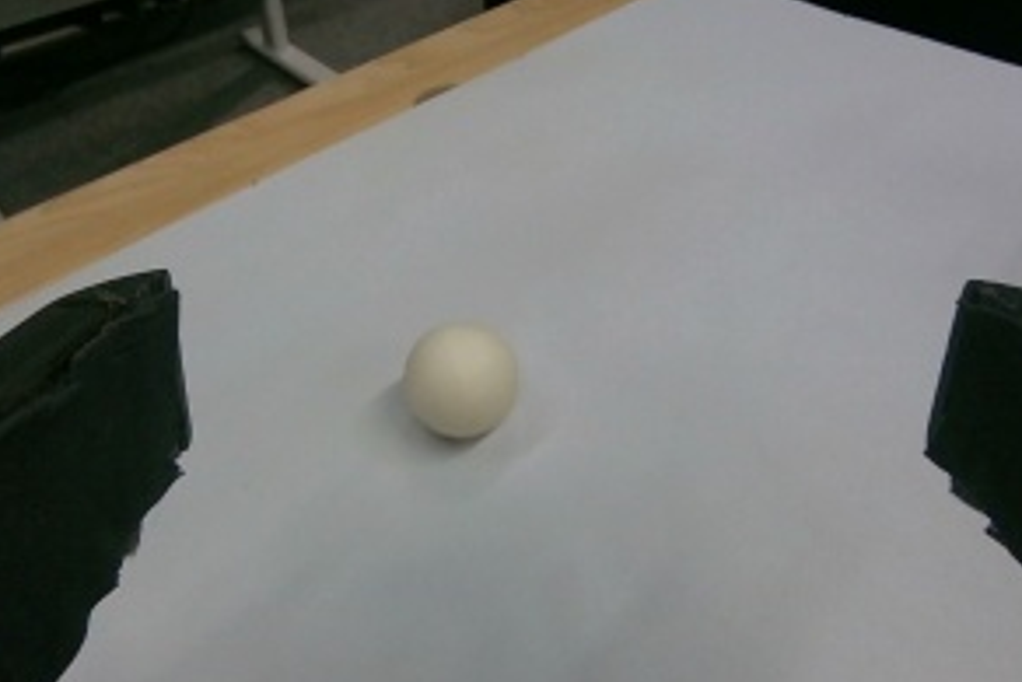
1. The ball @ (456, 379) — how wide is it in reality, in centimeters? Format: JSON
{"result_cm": 4.1}
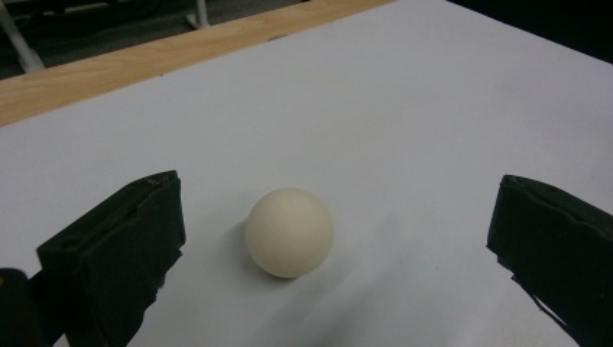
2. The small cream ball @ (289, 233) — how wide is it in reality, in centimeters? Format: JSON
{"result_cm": 3.8}
